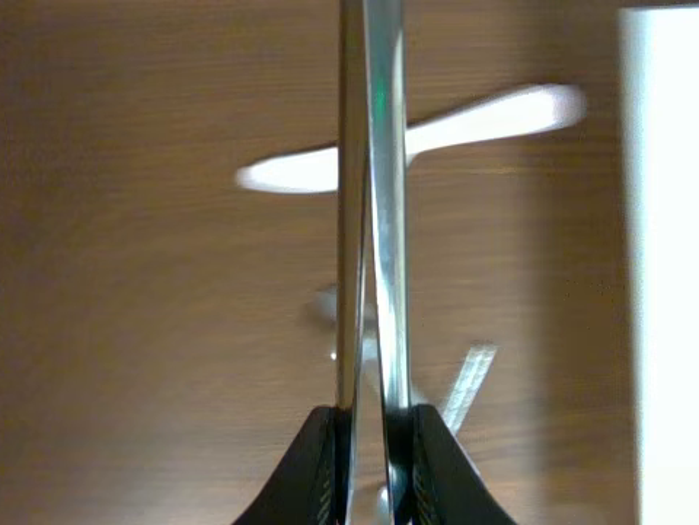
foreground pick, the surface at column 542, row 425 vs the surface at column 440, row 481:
surface at column 440, row 481
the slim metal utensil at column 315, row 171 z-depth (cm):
26.1
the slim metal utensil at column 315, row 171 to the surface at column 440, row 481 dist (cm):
21.6
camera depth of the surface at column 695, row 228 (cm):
25.8
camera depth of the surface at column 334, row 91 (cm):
25.9
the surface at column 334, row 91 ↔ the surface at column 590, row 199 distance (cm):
15.5
